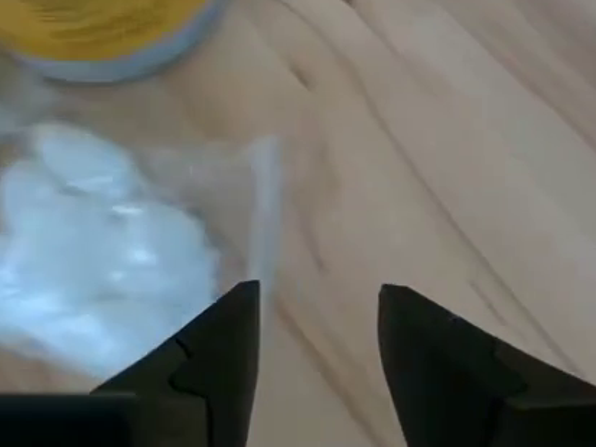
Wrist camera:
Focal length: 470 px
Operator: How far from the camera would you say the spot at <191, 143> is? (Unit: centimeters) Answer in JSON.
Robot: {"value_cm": 17.6}
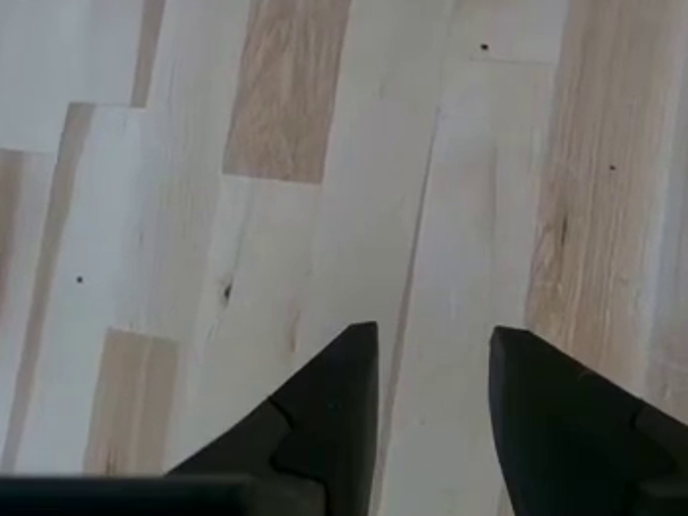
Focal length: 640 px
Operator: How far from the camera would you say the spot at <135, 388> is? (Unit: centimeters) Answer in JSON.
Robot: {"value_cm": 28.3}
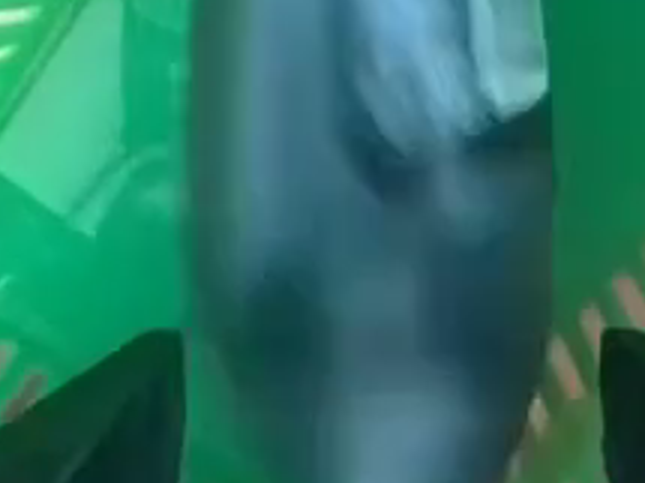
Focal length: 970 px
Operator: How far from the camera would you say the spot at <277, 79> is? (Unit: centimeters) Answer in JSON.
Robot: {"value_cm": 9.3}
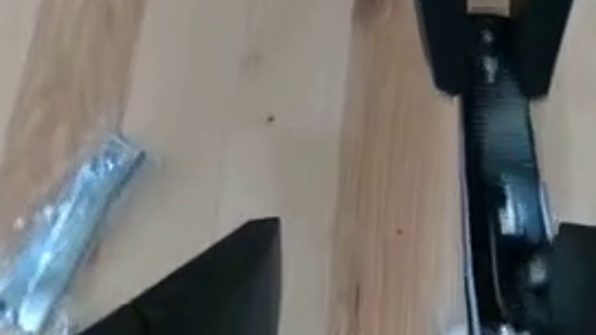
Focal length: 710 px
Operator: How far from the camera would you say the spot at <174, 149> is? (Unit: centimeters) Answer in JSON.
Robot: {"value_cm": 28.2}
